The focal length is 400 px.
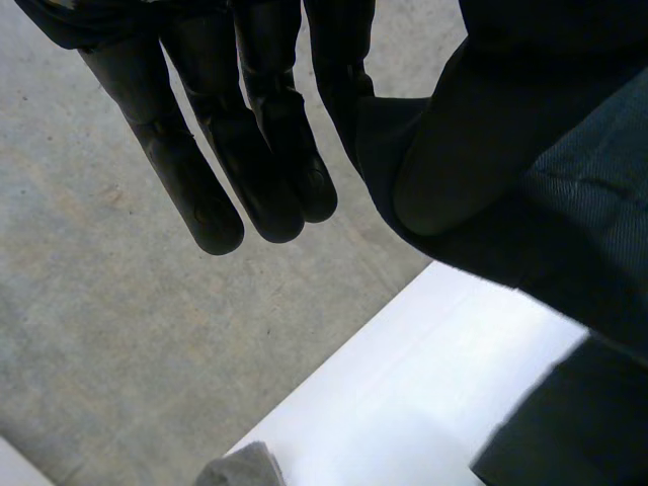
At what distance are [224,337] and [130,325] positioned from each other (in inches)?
5.43

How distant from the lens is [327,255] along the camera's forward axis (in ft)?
2.17

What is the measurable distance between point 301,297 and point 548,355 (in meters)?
0.39

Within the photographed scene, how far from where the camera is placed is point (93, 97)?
22.45 inches

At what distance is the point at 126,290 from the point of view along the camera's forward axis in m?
0.58

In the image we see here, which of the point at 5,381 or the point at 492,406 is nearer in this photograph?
the point at 492,406

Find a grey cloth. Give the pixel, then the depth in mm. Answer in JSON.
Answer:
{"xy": [238, 468], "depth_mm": 470}

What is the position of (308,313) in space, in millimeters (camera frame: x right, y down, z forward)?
(-27, 110, 653)

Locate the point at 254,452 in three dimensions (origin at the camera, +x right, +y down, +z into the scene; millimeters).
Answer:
(-87, 254, 488)

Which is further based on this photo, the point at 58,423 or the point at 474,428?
the point at 58,423

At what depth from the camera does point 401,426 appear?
39.2 cm

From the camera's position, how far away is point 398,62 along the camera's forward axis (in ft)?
2.26

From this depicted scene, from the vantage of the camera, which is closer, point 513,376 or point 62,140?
point 513,376

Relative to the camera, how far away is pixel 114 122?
578mm

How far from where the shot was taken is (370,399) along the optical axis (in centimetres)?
46.9

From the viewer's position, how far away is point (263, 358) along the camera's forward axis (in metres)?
0.64

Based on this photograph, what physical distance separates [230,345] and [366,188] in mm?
339

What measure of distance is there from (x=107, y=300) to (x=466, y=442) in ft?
1.67
